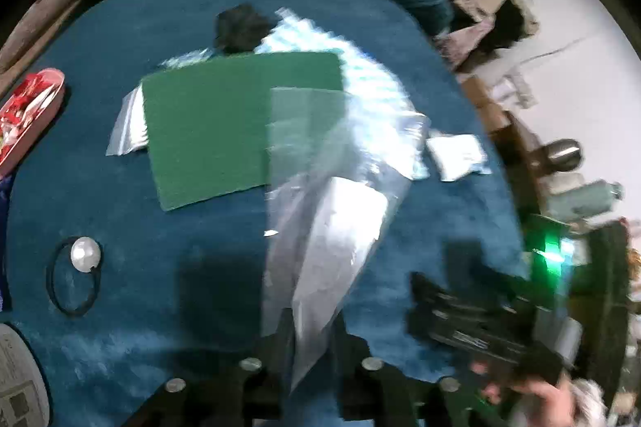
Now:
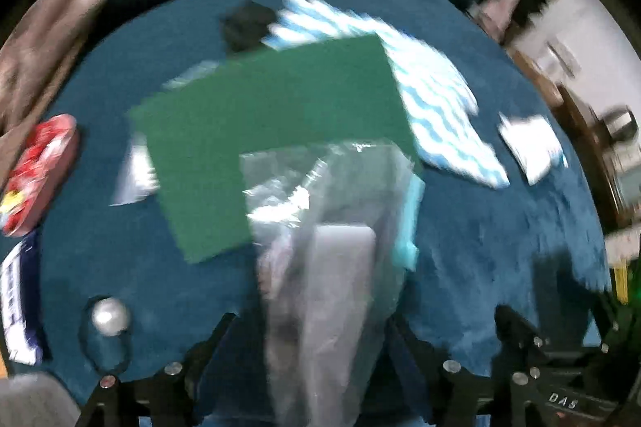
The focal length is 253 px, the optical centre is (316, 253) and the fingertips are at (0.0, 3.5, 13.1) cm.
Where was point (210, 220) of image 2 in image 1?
[191, 176]
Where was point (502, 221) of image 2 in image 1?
[416, 207]
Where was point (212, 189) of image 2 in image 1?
[195, 152]
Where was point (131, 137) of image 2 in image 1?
[130, 97]
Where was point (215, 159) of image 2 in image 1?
[200, 129]
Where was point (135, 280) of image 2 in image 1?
[110, 223]
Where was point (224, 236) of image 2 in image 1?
[200, 190]
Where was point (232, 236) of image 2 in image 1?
[207, 190]
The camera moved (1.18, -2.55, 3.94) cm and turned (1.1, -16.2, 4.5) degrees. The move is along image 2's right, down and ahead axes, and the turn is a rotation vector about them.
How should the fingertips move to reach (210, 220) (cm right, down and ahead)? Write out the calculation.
Same point in image 1: (191, 176)
Lens distortion: too large to triangulate
Depth by eye ≈ 12.5 cm
Right of the camera ≈ -5.6 cm
Down from the camera ≈ -1.7 cm
Offset = (right, down, depth) − fingertips = (-5.6, -1.7, 12.5) − (0.0, 3.5, 13.1) = (-5.6, -5.2, -0.6) cm
Between the fingers? no
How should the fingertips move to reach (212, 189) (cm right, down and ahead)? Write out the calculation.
Same point in image 1: (195, 152)
Lens distortion: too large to triangulate
Depth by eye ≈ 12.0 cm
Right of the camera ≈ -5.4 cm
Down from the camera ≈ -3.3 cm
Offset = (right, down, depth) − fingertips = (-5.4, -3.3, 12.0) − (0.0, 3.5, 13.1) = (-5.4, -6.8, -1.1) cm
Between the fingers? no
